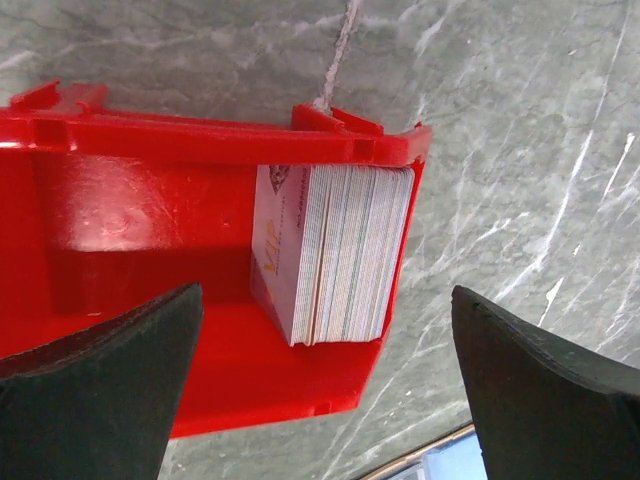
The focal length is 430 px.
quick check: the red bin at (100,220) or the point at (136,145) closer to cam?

the point at (136,145)

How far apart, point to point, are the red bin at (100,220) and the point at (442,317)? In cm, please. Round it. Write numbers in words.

twenty-two centimetres

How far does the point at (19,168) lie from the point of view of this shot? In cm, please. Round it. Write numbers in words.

seventeen centimetres

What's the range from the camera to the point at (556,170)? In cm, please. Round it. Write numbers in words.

twenty-eight centimetres

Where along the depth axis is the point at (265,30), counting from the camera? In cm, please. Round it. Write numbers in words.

nineteen centimetres

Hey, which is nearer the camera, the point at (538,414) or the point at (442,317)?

the point at (538,414)

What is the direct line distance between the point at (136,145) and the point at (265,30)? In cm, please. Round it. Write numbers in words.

ten centimetres

